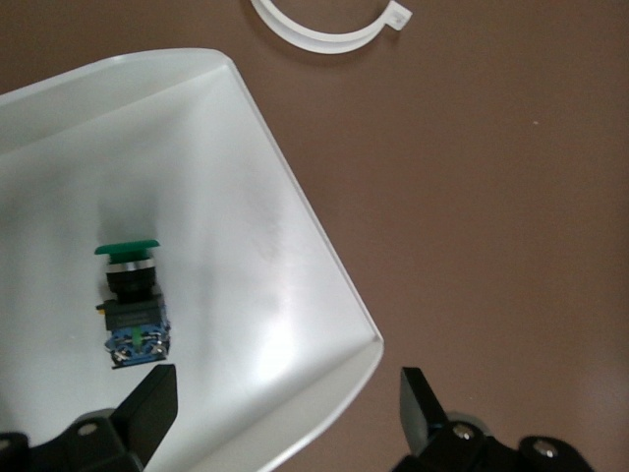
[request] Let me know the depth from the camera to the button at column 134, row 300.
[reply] 9.6 in
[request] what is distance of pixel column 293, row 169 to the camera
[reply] 14.4 in
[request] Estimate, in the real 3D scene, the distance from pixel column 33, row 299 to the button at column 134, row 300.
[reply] 3.2 in
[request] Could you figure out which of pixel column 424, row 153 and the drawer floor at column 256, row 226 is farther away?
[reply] pixel column 424, row 153
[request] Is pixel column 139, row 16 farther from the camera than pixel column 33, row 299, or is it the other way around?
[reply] pixel column 139, row 16
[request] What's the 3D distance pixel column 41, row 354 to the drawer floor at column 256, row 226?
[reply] 6.8 in
